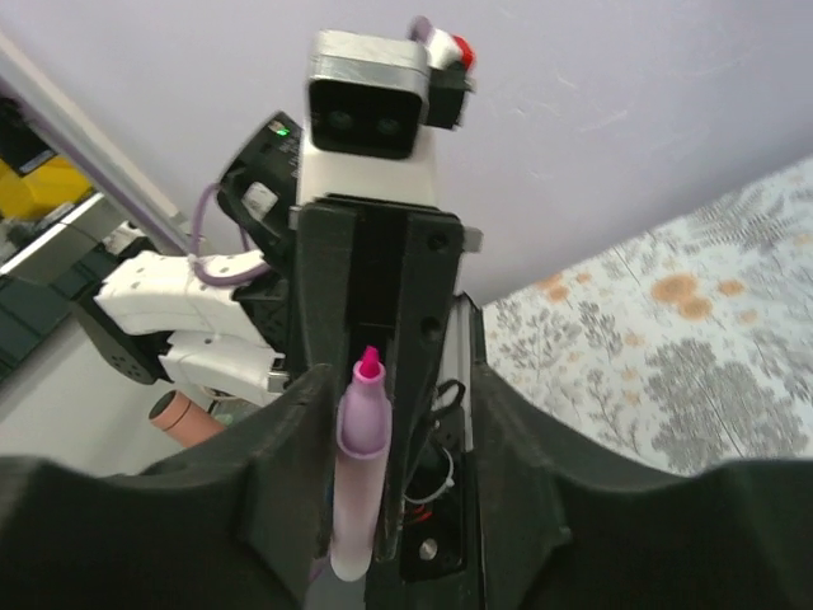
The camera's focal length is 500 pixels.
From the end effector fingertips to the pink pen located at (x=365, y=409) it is 2.9 cm.
